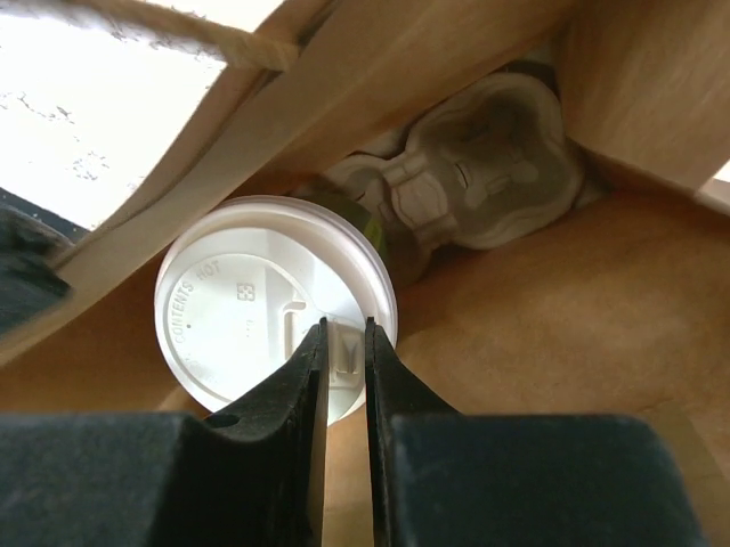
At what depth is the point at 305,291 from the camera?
144 mm

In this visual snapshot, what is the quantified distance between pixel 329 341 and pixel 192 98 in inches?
12.41

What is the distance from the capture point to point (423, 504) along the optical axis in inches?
1.23

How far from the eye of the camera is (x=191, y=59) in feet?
1.193

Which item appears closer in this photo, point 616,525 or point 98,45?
point 616,525

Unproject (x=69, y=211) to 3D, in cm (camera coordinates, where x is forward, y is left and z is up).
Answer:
(43.8, 29.5, 6.4)

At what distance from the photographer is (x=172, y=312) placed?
15.7 cm

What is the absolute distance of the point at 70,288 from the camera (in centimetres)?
7.3

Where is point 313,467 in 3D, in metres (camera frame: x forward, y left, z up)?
(0.087, 0.011, -0.038)

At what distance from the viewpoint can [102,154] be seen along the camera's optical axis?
0.409 m

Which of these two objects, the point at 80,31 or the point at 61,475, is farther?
the point at 80,31

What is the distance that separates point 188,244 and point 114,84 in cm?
32.4

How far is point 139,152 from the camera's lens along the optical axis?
0.401 metres

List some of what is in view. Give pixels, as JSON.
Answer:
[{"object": "moulded pulp cup carrier", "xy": [473, 188]}]

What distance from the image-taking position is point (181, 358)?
6.37 inches

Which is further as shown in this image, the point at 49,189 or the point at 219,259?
the point at 49,189

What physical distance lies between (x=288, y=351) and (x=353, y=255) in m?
0.040

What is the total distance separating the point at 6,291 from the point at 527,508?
73 millimetres
